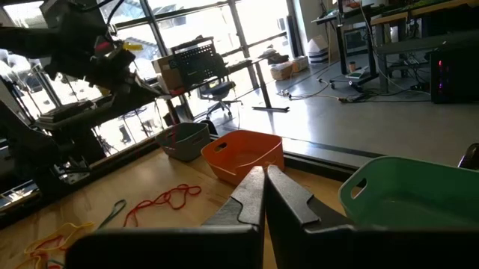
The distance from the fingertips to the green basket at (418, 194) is 253mm.
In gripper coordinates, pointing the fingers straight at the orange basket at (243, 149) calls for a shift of 13mm to the left and 155mm down.
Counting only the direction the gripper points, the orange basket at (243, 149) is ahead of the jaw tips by 377mm.
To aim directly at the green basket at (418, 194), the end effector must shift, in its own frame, down.
